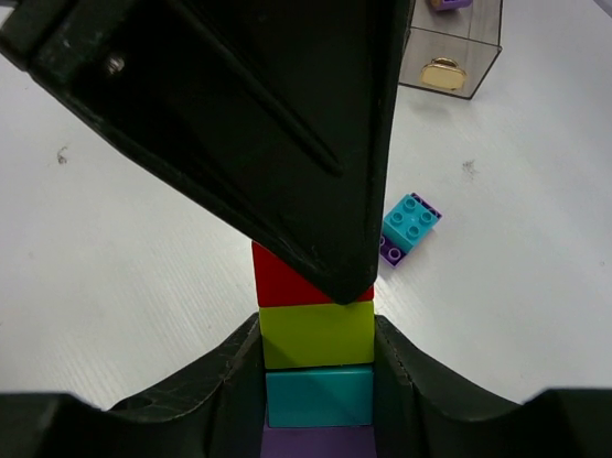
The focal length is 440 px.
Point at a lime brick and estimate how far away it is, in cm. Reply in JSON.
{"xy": [306, 335], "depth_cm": 12.1}
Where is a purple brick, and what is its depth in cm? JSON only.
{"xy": [392, 253], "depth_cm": 34.3}
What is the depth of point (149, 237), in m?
0.35
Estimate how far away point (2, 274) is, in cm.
33.3
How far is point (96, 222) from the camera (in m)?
0.35
